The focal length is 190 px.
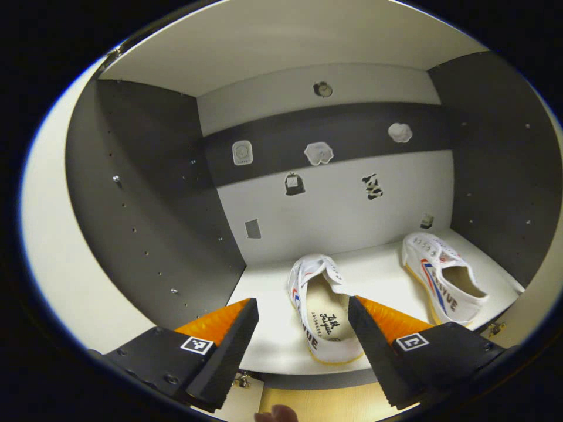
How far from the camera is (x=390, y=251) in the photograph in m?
0.323

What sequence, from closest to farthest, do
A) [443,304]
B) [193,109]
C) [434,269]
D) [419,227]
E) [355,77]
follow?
[443,304] < [434,269] < [355,77] < [193,109] < [419,227]

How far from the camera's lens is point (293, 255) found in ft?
1.215

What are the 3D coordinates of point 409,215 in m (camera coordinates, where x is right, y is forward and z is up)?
(0.250, 0.306, -0.010)

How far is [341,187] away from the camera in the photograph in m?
0.306

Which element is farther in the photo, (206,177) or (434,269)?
(206,177)

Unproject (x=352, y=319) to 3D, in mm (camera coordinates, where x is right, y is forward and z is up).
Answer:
(53, 116, -97)

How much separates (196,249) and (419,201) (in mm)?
400

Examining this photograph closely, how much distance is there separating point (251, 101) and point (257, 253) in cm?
33.0

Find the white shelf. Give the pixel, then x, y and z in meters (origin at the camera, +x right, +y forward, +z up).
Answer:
[377, 274], at (0.164, 0.278, -0.127)

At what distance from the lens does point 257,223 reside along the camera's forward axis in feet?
1.151

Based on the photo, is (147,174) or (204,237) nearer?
(147,174)

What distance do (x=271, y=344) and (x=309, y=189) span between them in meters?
0.283

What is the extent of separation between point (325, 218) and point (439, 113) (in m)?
0.341

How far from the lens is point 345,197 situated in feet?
1.021

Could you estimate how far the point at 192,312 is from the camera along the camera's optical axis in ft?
0.617

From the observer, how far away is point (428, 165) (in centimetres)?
26.3

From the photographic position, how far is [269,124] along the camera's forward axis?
279 mm
